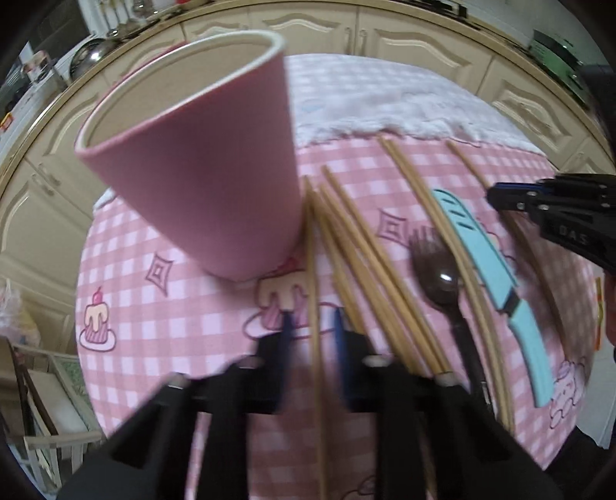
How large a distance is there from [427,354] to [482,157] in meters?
0.198

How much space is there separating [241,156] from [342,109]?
6.96 inches

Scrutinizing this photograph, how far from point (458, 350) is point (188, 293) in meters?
0.172

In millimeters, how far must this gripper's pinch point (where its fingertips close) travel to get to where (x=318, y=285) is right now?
20

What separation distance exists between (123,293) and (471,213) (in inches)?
10.55

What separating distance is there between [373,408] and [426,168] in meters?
0.175

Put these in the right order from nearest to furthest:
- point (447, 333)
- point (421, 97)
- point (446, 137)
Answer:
point (447, 333), point (446, 137), point (421, 97)

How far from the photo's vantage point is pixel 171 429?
46 millimetres

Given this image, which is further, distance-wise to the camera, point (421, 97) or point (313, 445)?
point (421, 97)

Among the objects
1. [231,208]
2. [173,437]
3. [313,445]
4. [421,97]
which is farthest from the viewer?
[421,97]

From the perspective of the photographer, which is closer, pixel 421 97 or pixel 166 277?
pixel 166 277

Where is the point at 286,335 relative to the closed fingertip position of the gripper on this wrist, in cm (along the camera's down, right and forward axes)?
(0.0, -1.1, -2.8)

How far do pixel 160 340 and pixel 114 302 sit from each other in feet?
0.185

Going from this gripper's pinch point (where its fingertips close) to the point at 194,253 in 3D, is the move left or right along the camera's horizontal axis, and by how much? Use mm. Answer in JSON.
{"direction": "left", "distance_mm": 54}

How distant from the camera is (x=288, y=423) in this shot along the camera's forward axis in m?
0.106

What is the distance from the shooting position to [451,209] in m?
0.148

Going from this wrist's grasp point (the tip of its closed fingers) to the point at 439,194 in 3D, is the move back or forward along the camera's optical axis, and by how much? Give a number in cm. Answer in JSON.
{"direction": "forward", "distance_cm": 2.4}

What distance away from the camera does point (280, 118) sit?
0.063 m

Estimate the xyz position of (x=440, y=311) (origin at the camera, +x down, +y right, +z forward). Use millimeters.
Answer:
(33, 78, 126)

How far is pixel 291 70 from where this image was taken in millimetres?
231

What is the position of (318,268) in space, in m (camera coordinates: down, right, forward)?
(0.007, 0.005, 0.139)

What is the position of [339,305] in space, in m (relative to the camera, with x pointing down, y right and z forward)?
(0.027, 0.016, 0.130)

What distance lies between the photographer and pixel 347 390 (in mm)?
73

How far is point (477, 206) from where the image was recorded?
0.154m

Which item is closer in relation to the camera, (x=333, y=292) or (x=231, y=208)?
(x=231, y=208)

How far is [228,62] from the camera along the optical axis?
7.2 centimetres

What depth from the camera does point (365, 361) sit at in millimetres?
84
